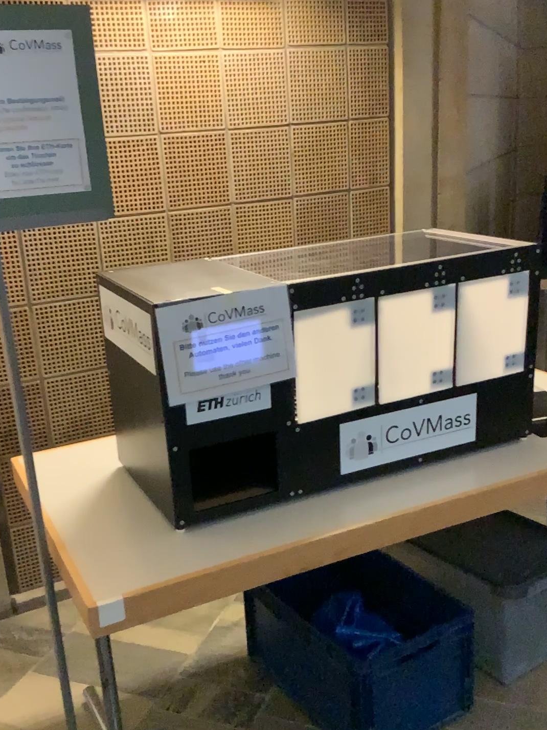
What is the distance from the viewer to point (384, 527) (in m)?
1.84

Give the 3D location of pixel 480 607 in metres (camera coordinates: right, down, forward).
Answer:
(0.58, 0.68, 2.26)

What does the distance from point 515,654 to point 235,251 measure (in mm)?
1634

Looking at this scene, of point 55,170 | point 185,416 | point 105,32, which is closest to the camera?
point 55,170

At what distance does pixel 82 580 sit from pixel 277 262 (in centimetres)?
85

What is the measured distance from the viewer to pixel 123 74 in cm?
263

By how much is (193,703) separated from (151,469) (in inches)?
33.9

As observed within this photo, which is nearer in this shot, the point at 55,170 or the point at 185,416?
the point at 55,170

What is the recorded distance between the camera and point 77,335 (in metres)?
2.76

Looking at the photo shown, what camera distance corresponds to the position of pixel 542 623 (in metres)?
2.42

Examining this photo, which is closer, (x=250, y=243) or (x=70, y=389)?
(x=70, y=389)

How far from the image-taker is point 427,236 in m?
2.32

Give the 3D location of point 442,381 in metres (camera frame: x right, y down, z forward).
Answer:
(0.42, 0.04, 2.02)

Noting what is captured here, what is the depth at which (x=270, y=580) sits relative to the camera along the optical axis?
1.90m

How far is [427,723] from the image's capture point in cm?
216

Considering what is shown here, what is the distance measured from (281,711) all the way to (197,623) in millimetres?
497

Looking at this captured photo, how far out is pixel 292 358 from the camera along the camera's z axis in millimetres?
1808

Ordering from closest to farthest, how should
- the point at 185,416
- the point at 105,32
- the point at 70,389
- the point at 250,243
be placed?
the point at 185,416, the point at 105,32, the point at 70,389, the point at 250,243

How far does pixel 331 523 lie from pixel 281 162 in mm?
1624

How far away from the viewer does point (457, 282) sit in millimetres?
1977

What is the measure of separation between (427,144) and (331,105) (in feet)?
1.56

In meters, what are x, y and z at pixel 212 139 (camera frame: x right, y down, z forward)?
(-0.21, -0.78, 2.86)

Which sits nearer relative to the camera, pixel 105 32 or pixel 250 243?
pixel 105 32
